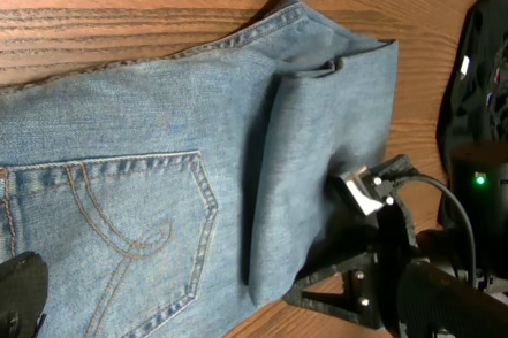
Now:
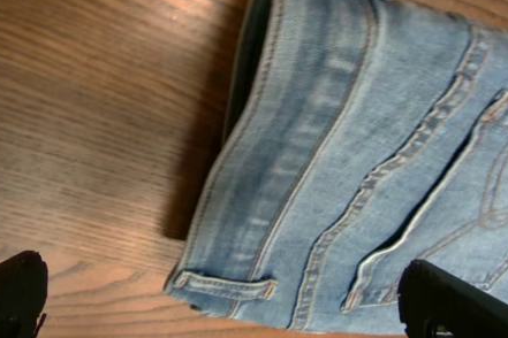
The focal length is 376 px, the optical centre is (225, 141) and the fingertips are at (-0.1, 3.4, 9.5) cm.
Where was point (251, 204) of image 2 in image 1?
out of view
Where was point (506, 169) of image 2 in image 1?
[105, 210]
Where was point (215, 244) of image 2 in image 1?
out of view
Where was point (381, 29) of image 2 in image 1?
out of view
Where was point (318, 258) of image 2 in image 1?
out of view
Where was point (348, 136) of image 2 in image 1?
out of view
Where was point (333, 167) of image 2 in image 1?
out of view
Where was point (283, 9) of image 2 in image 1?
out of view
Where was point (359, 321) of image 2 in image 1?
out of view
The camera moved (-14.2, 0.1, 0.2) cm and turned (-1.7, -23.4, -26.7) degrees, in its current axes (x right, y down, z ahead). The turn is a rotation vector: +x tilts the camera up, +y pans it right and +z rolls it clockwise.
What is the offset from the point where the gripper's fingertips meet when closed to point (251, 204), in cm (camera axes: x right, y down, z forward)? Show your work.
In image 1: out of view, so can't triangulate
Depth ≈ 16.0 cm
Right of the camera = (x - centre x) * depth / focal length = (251 - 225) * 16.0 / 376 = 1.1 cm
Down from the camera = (y - centre y) * depth / focal length = (204 - 141) * 16.0 / 376 = 2.7 cm
Offset = (right, down, depth) - fingertips = (1.1, 2.7, 16.0) - (-0.1, 3.4, 9.5) = (1.2, -0.7, 6.5) cm
Is that point where the fingertips would close? no
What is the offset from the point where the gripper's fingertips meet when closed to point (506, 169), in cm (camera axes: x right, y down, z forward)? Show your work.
In image 1: (105, 210)
Lens distortion: small
With the camera's turn undone = (105, 210) rotated by (1.7, 23.4, 26.7) degrees = (243, 172)
Disparity in x = 243 - 506 = -263 px
Pixels from centre = 243 - 225 = 18 px
Depth = (focal length * move right - pixels from centre * move ahead) / disparity = (376 * (-14.2) - 18 * 0.2) / (-263) = (-5339.2 - 3.6) / (-263) = -5342.8 / (-263) = 20.3 cm
Right of the camera ≈ 15.4 cm
Down from the camera ≈ 1.5 cm
Offset = (right, down, depth) - fingertips = (15.4, 1.5, 20.3) - (-0.1, 3.4, 9.5) = (15.5, -1.9, 10.8) cm
Is that point where the fingertips would close? no
